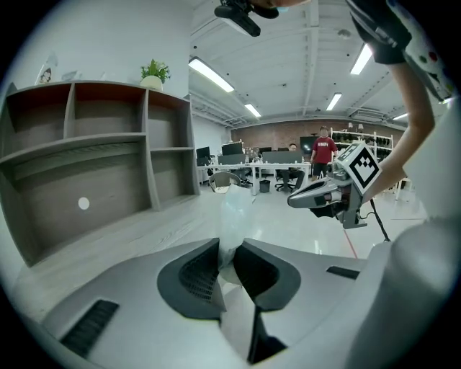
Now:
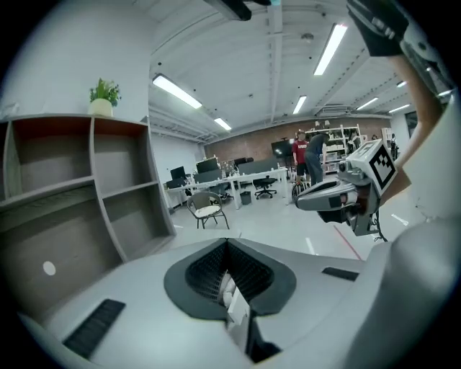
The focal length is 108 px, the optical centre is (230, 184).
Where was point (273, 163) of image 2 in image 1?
[297, 156]
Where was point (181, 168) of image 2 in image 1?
[207, 148]
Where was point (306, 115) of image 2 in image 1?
[340, 114]
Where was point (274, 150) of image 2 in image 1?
[302, 145]
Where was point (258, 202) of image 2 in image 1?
[277, 193]
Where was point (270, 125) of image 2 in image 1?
[301, 118]
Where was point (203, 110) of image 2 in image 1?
[234, 94]
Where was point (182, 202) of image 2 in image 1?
[203, 181]
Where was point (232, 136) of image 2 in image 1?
[261, 124]
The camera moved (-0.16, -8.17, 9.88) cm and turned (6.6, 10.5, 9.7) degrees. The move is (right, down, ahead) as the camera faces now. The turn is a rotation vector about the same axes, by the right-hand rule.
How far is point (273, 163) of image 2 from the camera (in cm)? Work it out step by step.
Same point in image 1: (297, 156)
Lens distortion: too large to triangulate
Estimated depth ≈ 217.5 cm
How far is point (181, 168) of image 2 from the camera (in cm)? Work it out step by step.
Same point in image 1: (207, 148)
Lens distortion: small
Corrected for the turn = (207, 148) rotated by (-6.6, -10.5, -9.7) degrees = (181, 166)
Disparity in y = 166 - 168 = -2 px, too small to triangulate
Estimated depth ≈ 313.2 cm
